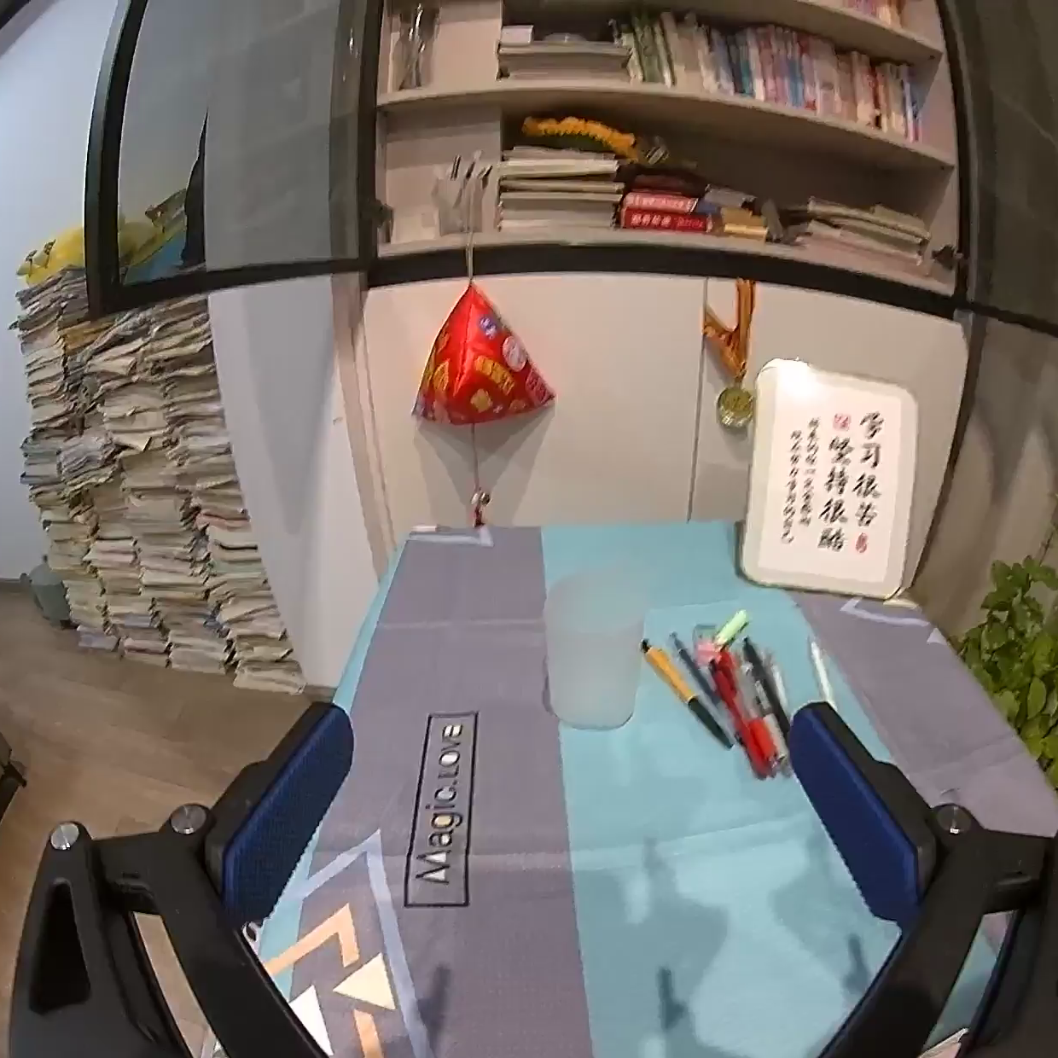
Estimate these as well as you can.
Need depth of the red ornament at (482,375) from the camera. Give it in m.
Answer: Approximately 0.620 m.
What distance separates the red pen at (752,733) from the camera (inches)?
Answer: The camera is 14.1 in from the red pen at (752,733).
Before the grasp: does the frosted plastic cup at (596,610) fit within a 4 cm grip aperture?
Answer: no
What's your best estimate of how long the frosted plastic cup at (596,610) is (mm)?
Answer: I'd guess 117 mm.
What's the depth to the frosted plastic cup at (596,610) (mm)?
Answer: It's 386 mm away.
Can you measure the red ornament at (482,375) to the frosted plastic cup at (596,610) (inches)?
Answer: Looks like 14.9 in.
